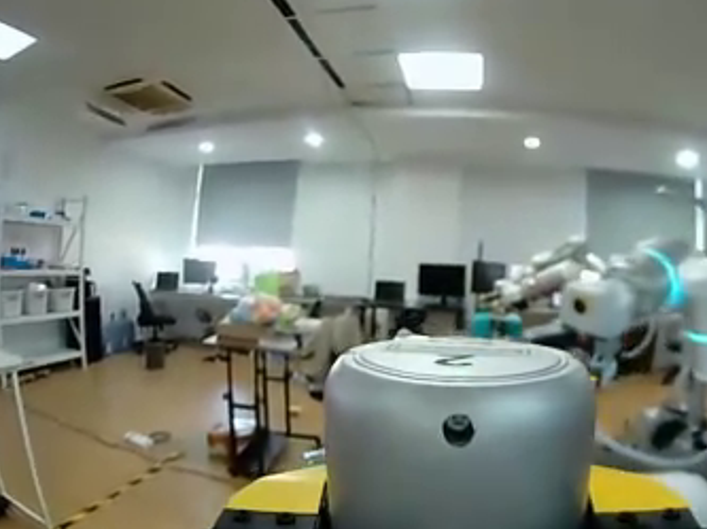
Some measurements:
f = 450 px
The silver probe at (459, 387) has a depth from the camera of 6.8 cm.
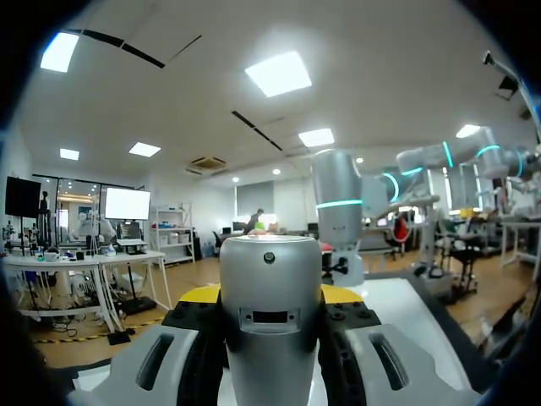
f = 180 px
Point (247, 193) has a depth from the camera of 579.5 cm.
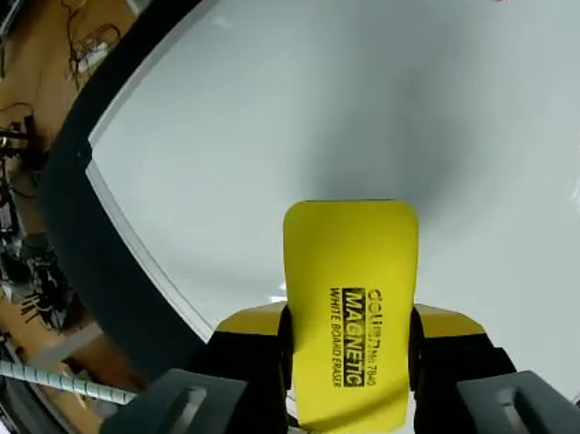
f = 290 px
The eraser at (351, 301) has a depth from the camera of 9.1 cm.
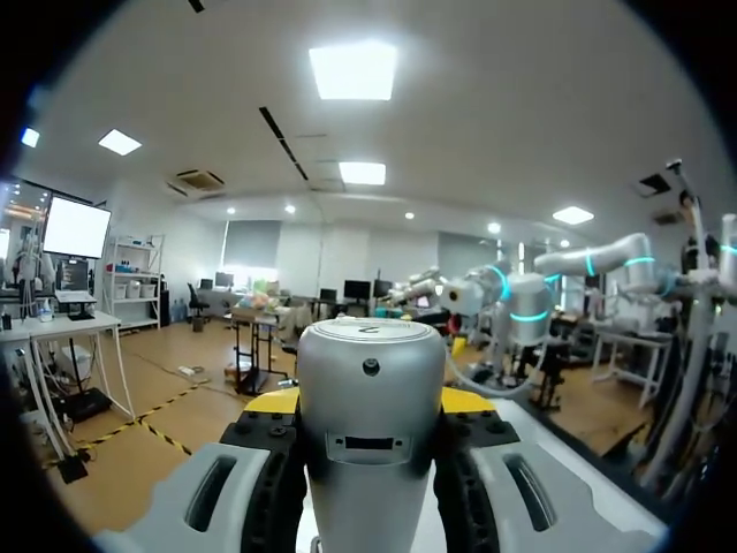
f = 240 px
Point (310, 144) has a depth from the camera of 241.1 cm.
